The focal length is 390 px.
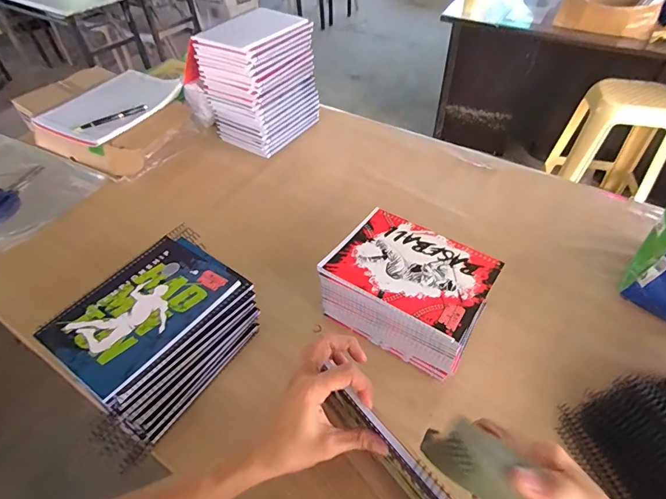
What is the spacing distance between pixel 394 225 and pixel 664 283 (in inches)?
16.21

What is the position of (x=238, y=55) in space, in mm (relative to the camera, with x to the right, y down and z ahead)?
(-197, -405, 839)

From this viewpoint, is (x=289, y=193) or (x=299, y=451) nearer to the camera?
(x=299, y=451)

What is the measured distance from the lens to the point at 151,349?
0.47m

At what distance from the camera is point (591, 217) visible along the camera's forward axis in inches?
30.58

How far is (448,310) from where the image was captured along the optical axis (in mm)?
487

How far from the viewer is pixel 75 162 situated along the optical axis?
97.7cm

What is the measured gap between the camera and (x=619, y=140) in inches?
90.74

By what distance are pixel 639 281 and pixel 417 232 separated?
367 millimetres

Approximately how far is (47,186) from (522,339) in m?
1.05

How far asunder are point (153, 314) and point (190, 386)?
0.354 ft

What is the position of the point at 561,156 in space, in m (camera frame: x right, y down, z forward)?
(1.346, -0.543, 2.282)

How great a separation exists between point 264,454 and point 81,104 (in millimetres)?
1068

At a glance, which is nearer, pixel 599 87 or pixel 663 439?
pixel 663 439

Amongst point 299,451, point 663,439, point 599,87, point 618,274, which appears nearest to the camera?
point 299,451

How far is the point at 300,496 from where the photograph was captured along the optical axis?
0.46 m

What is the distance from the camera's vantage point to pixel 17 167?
999mm

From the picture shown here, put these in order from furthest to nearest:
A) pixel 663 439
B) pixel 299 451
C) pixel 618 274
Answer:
pixel 618 274 → pixel 663 439 → pixel 299 451

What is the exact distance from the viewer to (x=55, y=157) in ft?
3.31

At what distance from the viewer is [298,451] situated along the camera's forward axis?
13.46 inches

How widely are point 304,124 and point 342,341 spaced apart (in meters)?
0.77

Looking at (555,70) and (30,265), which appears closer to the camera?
(30,265)

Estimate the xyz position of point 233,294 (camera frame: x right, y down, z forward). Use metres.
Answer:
(-0.134, 0.061, 0.534)
